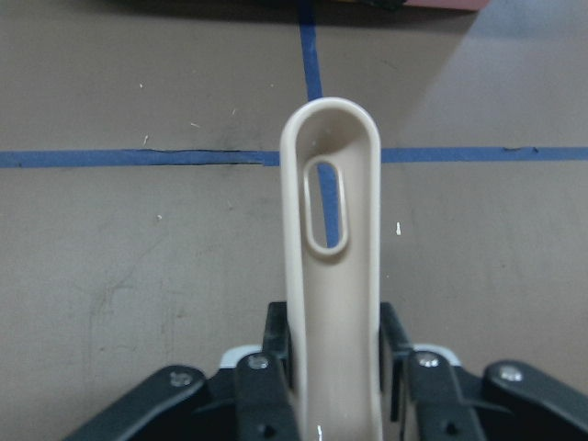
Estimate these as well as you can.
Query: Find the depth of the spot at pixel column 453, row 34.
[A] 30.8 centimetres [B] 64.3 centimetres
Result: [A] 30.8 centimetres
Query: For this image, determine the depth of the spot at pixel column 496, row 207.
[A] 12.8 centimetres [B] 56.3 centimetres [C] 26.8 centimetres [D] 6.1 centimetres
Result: [C] 26.8 centimetres
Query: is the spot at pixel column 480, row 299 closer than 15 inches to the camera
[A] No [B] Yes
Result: [B] Yes
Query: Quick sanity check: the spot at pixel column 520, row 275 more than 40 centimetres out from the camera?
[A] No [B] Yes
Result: [A] No
